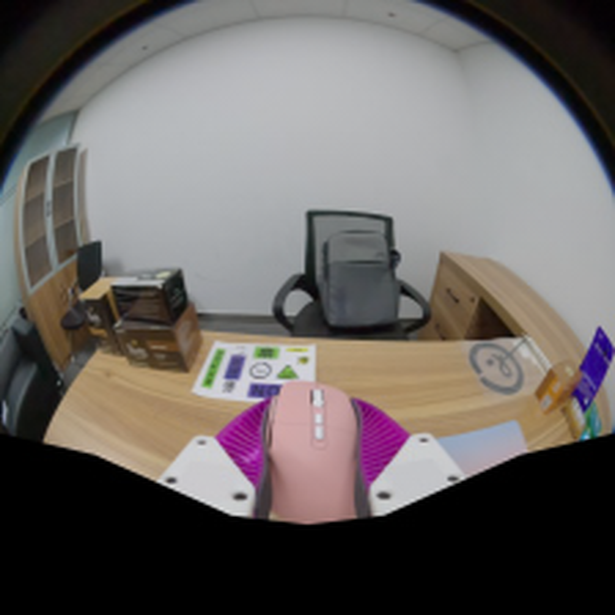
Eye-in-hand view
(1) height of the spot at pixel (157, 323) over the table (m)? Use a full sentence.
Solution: The spot at pixel (157, 323) is 0.102 m above the table.
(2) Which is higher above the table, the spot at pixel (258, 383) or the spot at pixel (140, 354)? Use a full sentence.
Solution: The one that's higher is the spot at pixel (140, 354).
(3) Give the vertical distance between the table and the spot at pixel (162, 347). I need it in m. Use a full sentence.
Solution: The spot at pixel (162, 347) is 0.060 m above the table.
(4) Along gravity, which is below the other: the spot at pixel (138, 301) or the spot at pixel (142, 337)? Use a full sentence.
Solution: Of the spot at pixel (138, 301) and the spot at pixel (142, 337), the spot at pixel (142, 337) is lower.
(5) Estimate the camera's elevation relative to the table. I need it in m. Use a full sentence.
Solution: The lens's height over the table is 0.302 m.
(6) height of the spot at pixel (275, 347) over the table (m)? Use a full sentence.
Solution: Measured up from the table, the spot at pixel (275, 347) is at 0.000 m.
